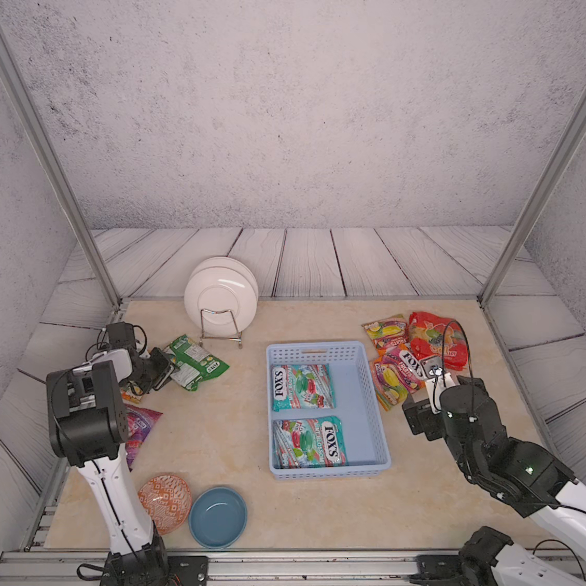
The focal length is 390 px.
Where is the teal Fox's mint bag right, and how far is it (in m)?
(303, 385), 1.002 m
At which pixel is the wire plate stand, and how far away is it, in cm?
(239, 342), 110.3 cm
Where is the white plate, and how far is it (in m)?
(220, 294), 1.032 m
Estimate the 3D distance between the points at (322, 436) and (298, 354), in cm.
22.6
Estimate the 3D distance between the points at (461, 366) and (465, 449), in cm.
54.3
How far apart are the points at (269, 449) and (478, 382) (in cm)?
42.8
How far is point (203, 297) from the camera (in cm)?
103.4
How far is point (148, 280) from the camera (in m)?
1.223
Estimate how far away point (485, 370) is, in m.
1.074
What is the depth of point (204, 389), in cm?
103.1
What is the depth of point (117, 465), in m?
0.578
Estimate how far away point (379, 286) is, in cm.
124.4
